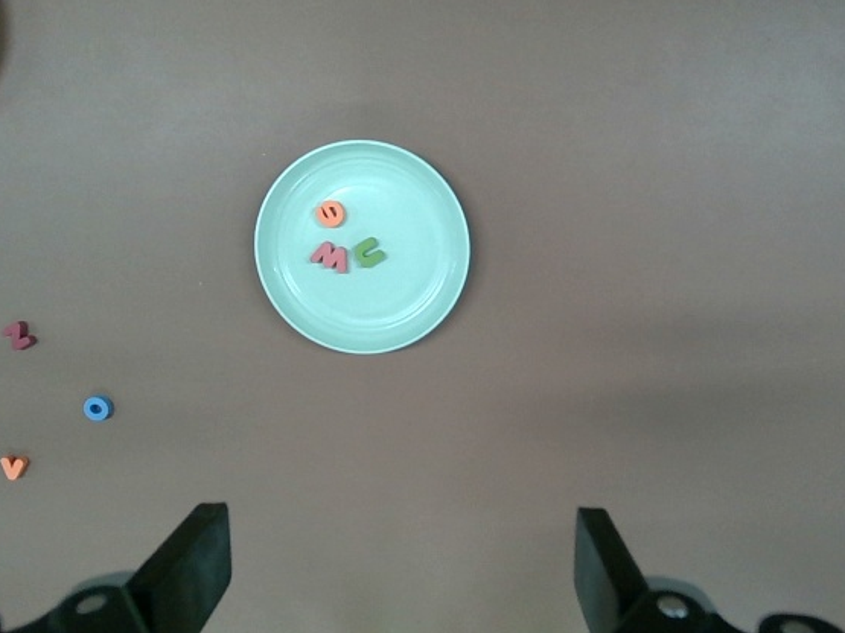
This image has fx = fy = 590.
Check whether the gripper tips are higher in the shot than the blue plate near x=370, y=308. no
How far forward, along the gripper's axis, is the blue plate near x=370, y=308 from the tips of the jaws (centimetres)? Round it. 42cm
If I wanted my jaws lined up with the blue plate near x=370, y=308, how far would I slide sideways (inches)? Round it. left 2in
